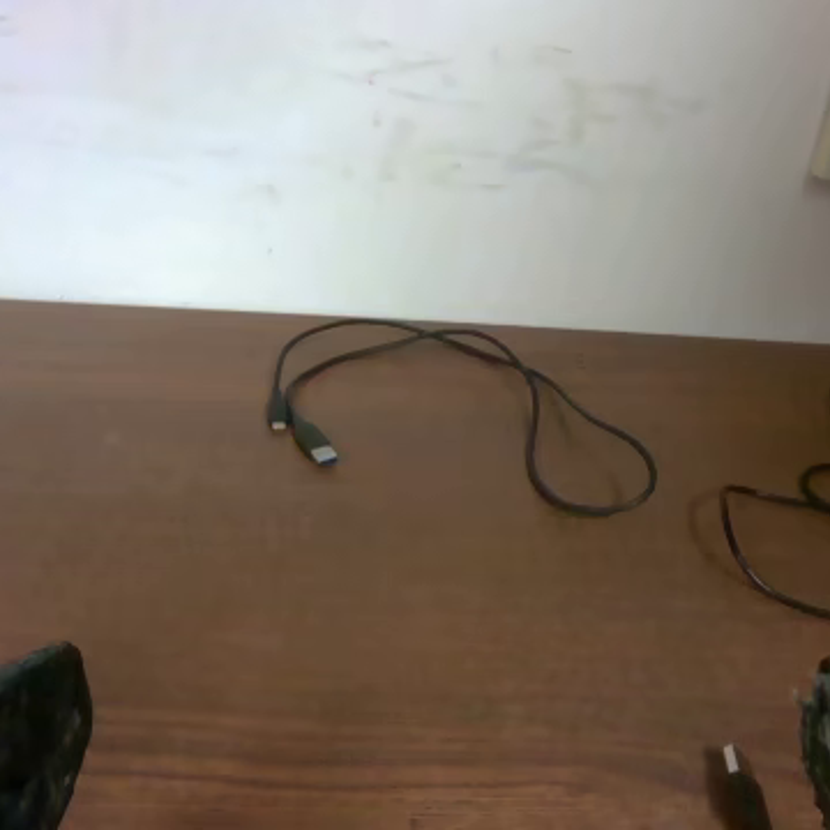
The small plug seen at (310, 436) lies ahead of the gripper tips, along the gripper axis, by 33 centimetres.
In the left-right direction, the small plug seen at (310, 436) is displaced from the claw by 9 centimetres left.
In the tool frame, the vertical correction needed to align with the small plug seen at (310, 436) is 13 centimetres down.
